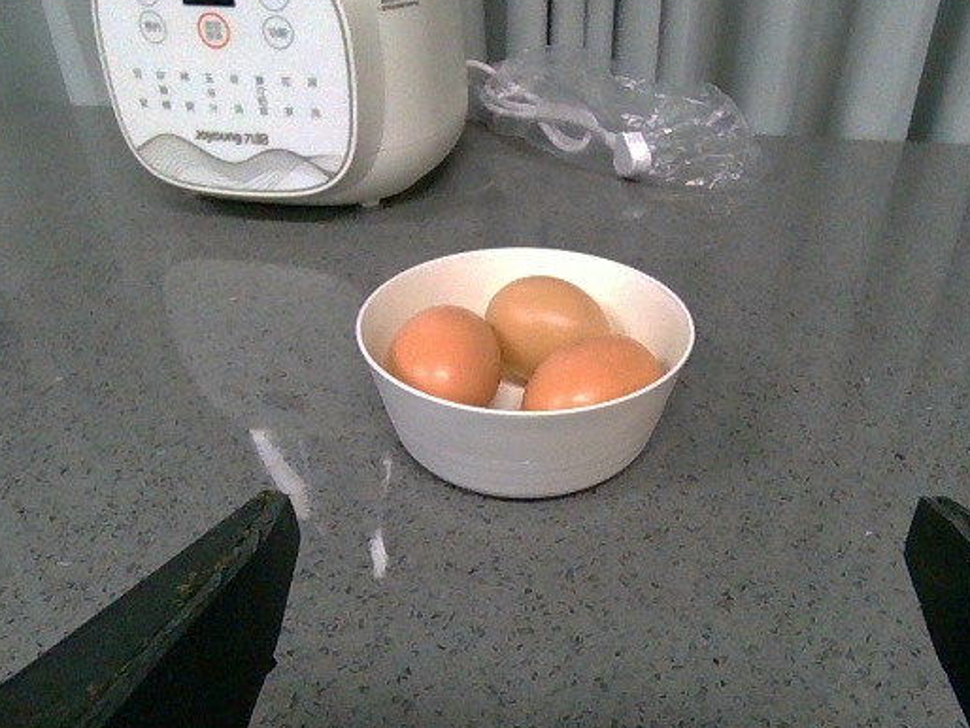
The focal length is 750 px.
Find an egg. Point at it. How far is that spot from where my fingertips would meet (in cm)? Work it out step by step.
Where the fingertips would meet: at (587, 515), depth ≈ 10.0 cm
Egg: at (444, 355), depth ≈ 26.5 cm
Ahead = object depth − fingertip depth = 26.5 − 10.0 = 16.5 cm
Right of the fingertips ≈ -3.7 cm
Down from the fingertips ≈ -1.9 cm
Distance = √(ahead² + right² + down²) = √(16.5² + (-3.7)² + (-1.9)²) = 17.0 cm
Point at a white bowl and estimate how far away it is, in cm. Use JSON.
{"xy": [508, 451], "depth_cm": 23.5}
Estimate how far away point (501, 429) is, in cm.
22.6
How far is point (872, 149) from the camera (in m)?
0.643
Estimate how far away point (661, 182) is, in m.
0.545
